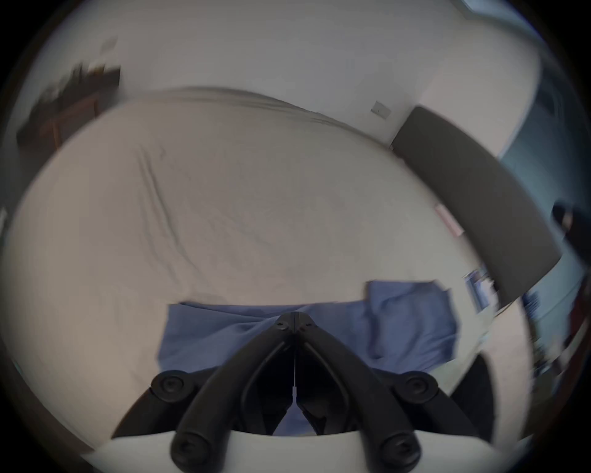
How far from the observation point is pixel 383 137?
125.2cm

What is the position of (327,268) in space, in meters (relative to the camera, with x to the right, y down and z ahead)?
(0.049, 0.048, 0.265)

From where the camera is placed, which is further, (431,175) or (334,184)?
(431,175)

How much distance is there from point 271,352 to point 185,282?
16.9cm

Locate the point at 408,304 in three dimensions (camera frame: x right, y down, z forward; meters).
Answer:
(0.205, 0.122, 0.259)

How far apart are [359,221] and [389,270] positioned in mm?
126

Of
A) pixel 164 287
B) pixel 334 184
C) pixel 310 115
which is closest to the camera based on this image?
pixel 164 287

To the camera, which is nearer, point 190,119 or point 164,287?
point 164,287

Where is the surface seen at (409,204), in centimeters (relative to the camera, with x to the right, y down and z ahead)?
(42.4, -12.3, 56.0)

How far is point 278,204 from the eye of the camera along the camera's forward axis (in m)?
0.32

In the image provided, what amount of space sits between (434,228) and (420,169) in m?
0.77

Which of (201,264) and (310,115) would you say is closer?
(201,264)

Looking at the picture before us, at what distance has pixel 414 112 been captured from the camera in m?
0.98

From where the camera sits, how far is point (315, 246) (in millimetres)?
285

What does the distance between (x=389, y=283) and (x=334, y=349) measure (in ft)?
0.88

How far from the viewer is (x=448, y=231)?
0.60 meters

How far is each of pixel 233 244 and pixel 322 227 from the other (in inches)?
6.31

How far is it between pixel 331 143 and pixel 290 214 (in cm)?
52.4

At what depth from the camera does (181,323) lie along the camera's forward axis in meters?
0.15

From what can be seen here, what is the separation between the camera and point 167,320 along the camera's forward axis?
14.7 cm

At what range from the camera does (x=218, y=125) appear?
463 mm

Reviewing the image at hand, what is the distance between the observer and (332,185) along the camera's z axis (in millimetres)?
429

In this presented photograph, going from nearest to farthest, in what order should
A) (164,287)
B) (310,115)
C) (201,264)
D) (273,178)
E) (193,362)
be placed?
(193,362) < (164,287) < (201,264) < (273,178) < (310,115)
